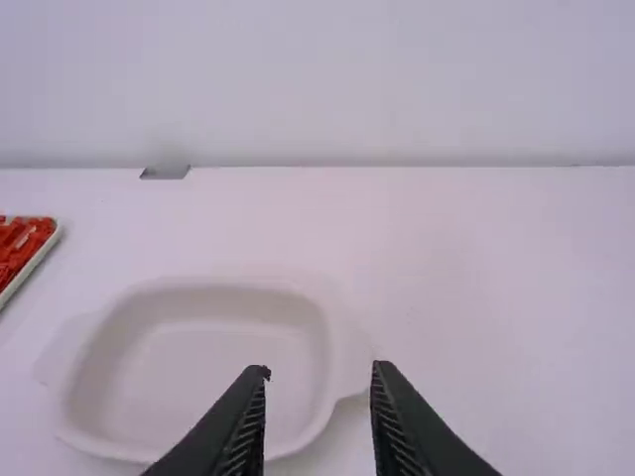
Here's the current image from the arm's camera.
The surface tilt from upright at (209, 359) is 89°.
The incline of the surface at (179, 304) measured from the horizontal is 71°.
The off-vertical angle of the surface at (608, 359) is 90°.
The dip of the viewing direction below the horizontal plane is 40°.
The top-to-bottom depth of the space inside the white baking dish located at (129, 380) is 3.9 centimetres.
